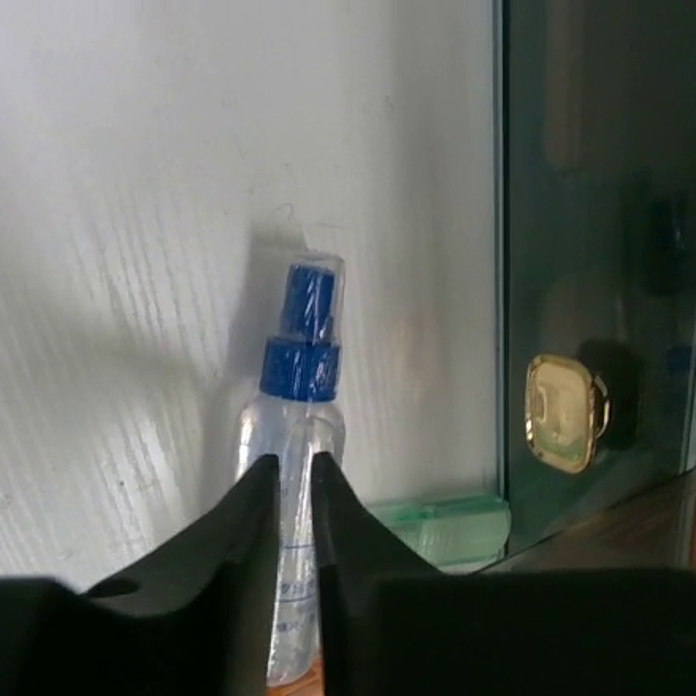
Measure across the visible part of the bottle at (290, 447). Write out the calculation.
Real size: about 13.3 cm
Edges: (278, 684), (300, 258)
Apparent size = sqrt((300 - 278)^2 + (684 - 258)^2) = 427 px
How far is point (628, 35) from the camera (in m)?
0.168
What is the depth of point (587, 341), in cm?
20.5
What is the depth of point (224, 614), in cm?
7.1
